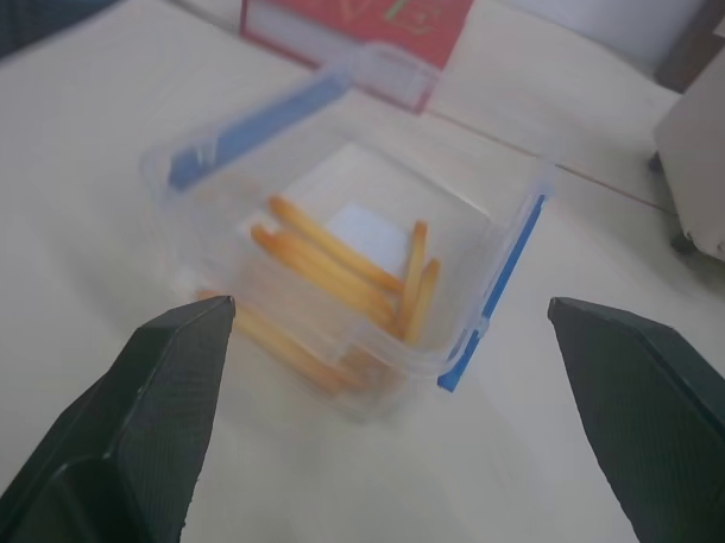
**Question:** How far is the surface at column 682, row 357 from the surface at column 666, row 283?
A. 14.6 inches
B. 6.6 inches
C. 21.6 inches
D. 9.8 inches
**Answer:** D. 9.8 inches

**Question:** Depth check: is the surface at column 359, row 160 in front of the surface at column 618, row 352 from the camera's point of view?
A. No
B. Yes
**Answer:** A. No

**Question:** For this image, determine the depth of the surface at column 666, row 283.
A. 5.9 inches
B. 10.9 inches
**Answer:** B. 10.9 inches

